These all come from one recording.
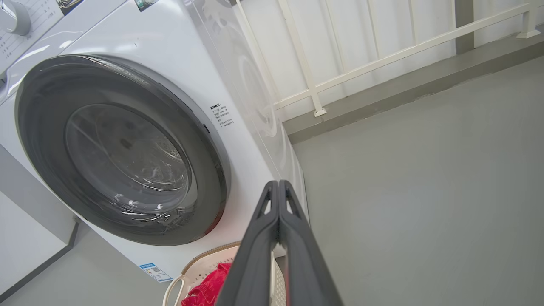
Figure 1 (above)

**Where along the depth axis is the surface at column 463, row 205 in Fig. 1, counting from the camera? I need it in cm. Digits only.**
51.1

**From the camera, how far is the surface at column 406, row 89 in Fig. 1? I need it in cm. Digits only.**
104.7

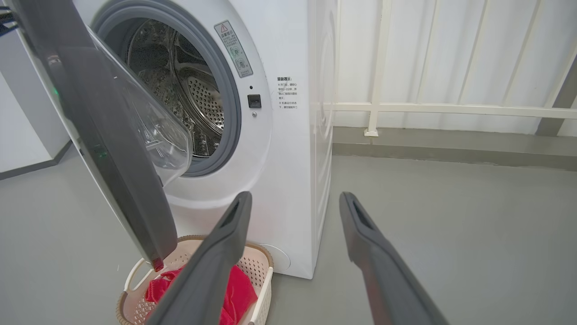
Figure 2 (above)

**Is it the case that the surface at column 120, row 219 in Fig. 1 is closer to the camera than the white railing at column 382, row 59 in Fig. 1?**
Yes.

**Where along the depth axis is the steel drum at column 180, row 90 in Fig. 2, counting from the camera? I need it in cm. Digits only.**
71.7

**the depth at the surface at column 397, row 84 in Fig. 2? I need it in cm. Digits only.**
106.0

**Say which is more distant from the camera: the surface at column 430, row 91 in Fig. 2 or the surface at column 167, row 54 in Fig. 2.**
surface at column 430, row 91 in Fig. 2

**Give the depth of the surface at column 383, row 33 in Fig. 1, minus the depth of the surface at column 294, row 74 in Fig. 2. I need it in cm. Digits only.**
75.9

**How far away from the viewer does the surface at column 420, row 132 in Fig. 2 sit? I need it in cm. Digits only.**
113.8

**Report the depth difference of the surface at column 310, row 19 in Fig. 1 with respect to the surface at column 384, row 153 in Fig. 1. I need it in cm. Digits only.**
24.1

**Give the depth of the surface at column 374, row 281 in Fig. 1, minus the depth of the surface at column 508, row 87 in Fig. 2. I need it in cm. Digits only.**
-45.9

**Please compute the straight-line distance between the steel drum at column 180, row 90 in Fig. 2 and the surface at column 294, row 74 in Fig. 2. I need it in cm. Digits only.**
55.3

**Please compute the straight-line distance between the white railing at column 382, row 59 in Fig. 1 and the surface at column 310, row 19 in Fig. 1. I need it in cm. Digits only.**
42.6

